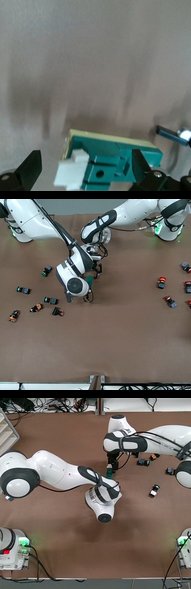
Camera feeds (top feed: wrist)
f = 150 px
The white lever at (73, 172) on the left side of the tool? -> Yes.
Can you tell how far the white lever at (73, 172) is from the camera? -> Around 14.2 cm.
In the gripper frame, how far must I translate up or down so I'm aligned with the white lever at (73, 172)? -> Down by 0.8 cm.
